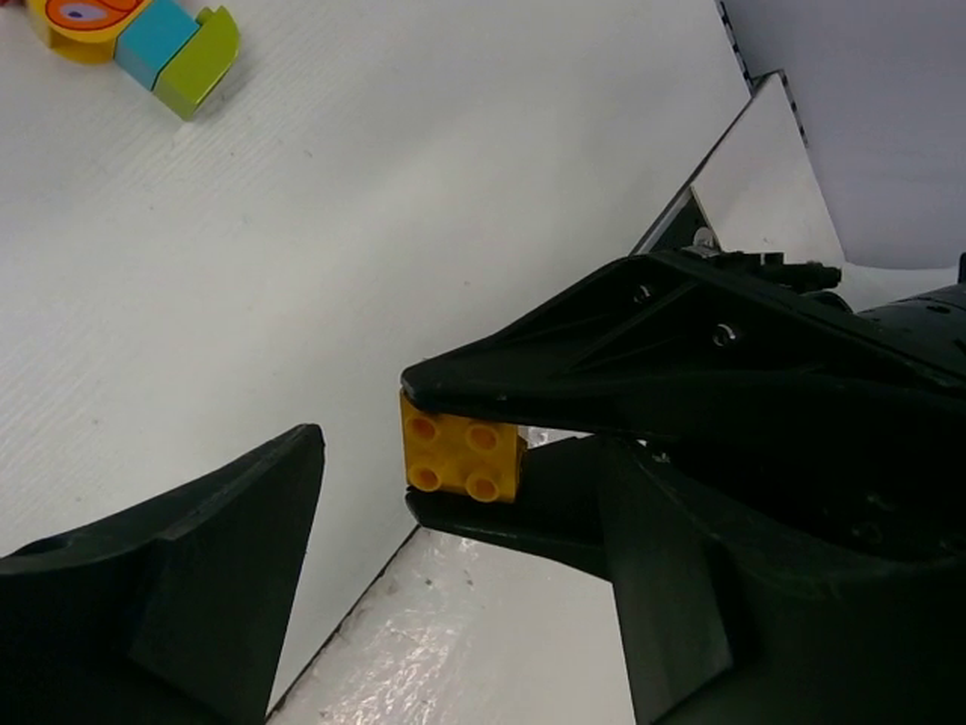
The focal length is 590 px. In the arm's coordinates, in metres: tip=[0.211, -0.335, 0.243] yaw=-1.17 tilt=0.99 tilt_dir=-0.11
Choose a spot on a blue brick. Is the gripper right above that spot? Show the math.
Blue brick: at (162, 29)
Going straight down, the gripper lands at: (455, 439)
Offset right in the image ≈ -0.036 m
Offset up in the image ≈ 0.162 m
Image right, in the arm's axes = (cos(yaw), sin(yaw)) = (cos(-1.17), sin(-1.17)) = (0.390, -0.921)
Image up, in the arm's axes = (-sin(yaw), cos(yaw)) = (0.921, 0.390)
Move = offset right × image right + offset up × image up = -0.036 × (0.390, -0.921) + 0.162 × (0.921, 0.390) = (0.135, 0.096) m
New position = tip + move = (0.211, -0.335) + (0.135, 0.096) = (0.346, -0.239) m
Length of the move = √(0.135² + 0.096²) = 0.166 m
Lined up (within 0.02 m)? 0.166 ≥ 0.02, so no
